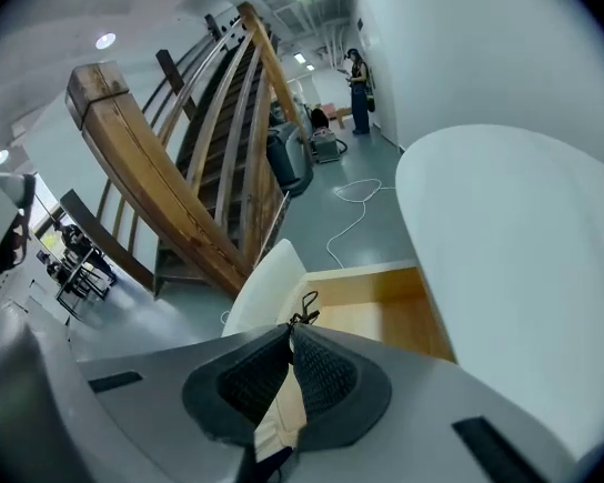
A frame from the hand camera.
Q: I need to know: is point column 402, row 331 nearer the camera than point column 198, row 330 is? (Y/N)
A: Y
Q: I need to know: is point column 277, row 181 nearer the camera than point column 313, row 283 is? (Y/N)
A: N
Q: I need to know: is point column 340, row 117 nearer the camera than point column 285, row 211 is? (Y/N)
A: N
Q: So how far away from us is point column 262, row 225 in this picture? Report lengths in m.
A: 1.23 m
